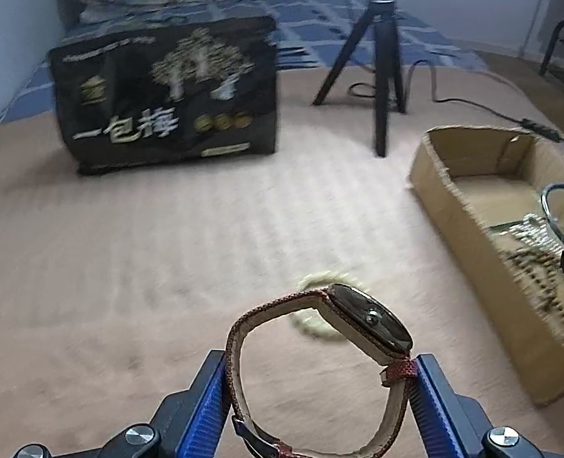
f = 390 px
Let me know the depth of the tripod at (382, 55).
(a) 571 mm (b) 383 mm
b
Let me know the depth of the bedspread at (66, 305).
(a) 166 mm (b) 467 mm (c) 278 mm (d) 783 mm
c
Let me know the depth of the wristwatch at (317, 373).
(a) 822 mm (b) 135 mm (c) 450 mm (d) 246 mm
d
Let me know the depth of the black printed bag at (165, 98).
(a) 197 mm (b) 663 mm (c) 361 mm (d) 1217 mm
c
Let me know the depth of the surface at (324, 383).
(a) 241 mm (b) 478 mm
a
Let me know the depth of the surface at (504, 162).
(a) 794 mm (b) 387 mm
b
